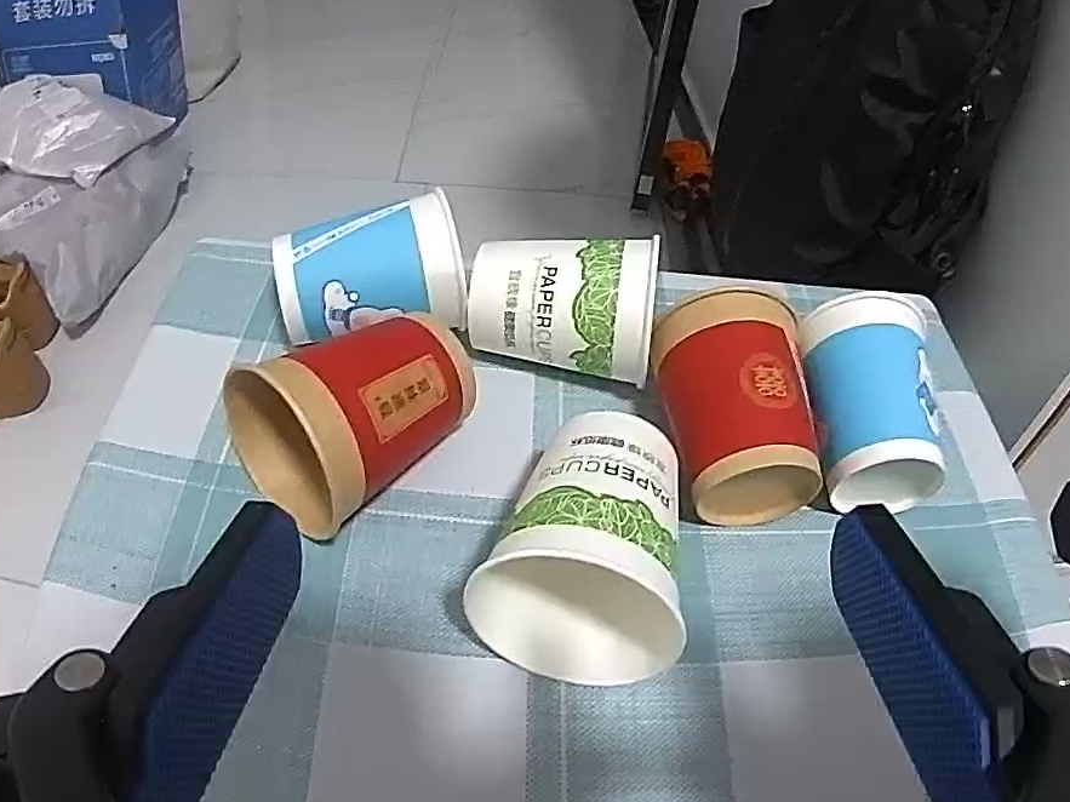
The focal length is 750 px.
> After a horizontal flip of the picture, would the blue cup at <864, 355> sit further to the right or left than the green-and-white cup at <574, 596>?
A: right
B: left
B
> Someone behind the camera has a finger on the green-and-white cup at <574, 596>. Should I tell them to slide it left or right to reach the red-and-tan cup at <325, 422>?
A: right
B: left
B
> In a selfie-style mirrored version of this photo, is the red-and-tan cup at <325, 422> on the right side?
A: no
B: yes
B
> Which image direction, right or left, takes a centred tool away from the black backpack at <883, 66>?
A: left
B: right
A
